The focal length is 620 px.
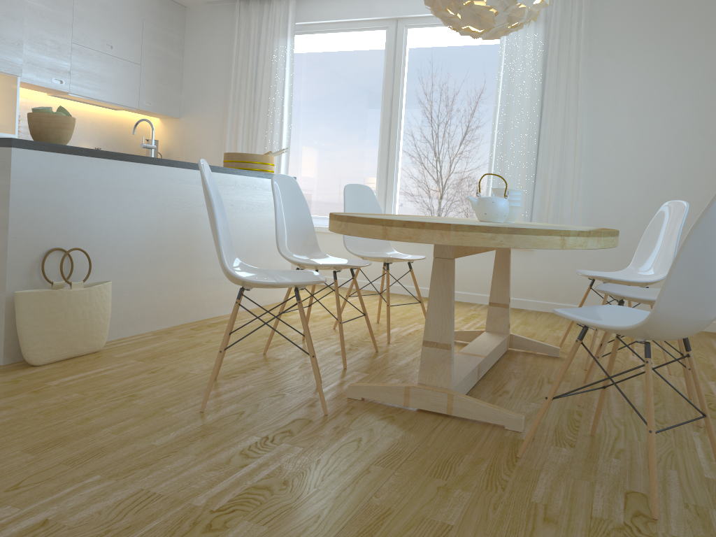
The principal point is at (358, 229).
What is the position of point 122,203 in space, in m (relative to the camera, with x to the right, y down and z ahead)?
(-1.19, -0.13, 3.13)

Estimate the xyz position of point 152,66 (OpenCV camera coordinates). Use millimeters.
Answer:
(-2009, -1594, 6037)

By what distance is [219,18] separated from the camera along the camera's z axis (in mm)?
6255

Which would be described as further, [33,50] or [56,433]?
[33,50]

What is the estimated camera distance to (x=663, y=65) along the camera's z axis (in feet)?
15.3

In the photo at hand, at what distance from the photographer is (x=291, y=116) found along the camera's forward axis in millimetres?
5912

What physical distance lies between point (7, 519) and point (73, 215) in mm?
1708

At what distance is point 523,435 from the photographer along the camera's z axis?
2.15 m

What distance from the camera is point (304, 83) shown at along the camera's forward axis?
19.6ft

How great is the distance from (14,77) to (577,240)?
4247 millimetres

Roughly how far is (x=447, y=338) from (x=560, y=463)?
589 millimetres

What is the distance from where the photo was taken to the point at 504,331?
3.47 metres

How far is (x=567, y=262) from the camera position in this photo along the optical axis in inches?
195

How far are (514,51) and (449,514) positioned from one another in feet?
13.8

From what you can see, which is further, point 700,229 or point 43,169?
point 43,169

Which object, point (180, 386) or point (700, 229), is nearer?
point (700, 229)

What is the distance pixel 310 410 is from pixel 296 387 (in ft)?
0.96

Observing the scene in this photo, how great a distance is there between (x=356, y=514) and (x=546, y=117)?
405 centimetres

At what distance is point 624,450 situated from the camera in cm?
207

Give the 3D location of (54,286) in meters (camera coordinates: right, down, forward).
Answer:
(-1.36, 0.25, 2.76)

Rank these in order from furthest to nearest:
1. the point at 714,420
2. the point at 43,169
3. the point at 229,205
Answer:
the point at 229,205
the point at 43,169
the point at 714,420

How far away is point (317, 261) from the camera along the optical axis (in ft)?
10.7

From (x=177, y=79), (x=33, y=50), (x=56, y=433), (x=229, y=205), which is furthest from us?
(x=177, y=79)
